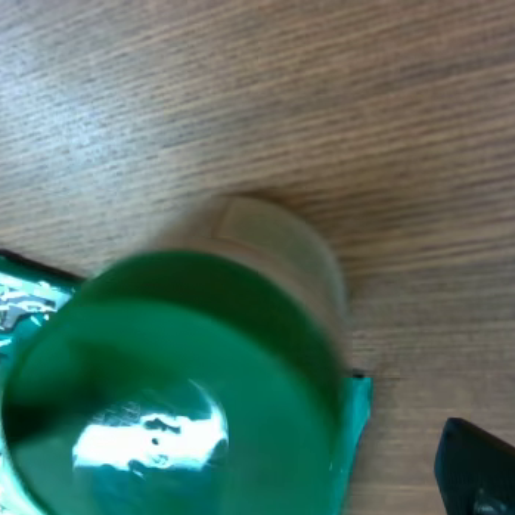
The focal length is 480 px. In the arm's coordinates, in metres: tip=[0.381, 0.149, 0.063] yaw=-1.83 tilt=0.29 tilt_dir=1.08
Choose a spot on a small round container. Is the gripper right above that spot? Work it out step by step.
Small round container: pixel (173, 403)
Spot straight below the gripper: (205, 439)
Gap right in the picture ≈ -0.003 m
Gap up in the picture ≈ 0.016 m
Picture right, in the arm's axes = (cos(yaw), sin(yaw)) = (cos(-1.83), sin(-1.83)) = (-0.256, -0.967)
Picture up, in the arm's axes = (-sin(yaw), cos(yaw)) = (0.967, -0.256)
Move = gap right × picture right + gap up × picture up = -0.003 × (-0.256, -0.967) + 0.016 × (0.967, -0.256) = (0.016, -0.001) m
Goal = tip + move = (0.381, 0.149) + (0.016, -0.001) = (0.397, 0.148) m
Length of the move = √(0.016² + (-0.001)²) = 0.016 m
Lined up (within 0.02 m)? 0.016 < 0.02, so yes
